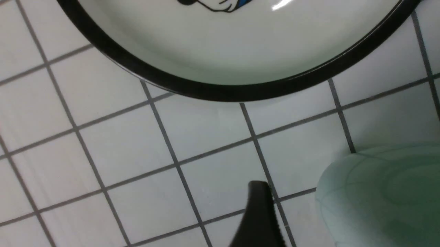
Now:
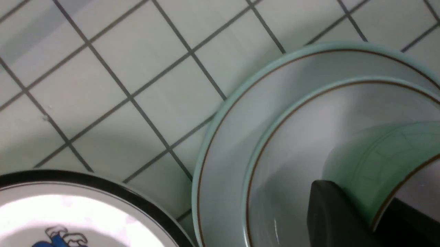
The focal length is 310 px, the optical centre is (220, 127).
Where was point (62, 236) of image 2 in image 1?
out of view
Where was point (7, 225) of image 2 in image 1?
out of view
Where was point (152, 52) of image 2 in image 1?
out of view
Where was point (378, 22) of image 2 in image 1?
out of view
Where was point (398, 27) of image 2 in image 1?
out of view
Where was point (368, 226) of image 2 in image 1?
on the gripper
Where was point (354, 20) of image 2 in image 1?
out of view
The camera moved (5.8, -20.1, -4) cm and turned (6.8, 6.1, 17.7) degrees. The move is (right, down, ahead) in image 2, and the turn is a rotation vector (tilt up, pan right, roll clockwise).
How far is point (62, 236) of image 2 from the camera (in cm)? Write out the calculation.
Match in image 1: out of view, so can't triangulate
Depth ≈ 18.2 cm
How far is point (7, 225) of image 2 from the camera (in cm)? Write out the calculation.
Match in image 1: out of view, so can't triangulate
Depth ≈ 17.5 cm
